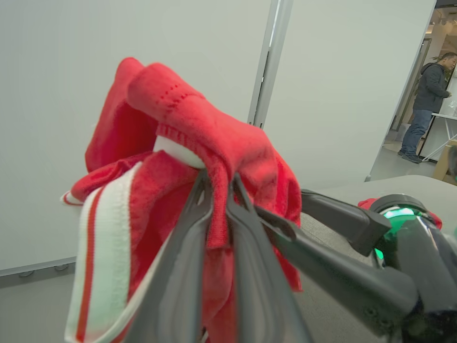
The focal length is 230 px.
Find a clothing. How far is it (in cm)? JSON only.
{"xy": [432, 94], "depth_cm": 291.6}
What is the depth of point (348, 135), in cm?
114.0
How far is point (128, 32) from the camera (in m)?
0.516
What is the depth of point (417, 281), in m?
0.095
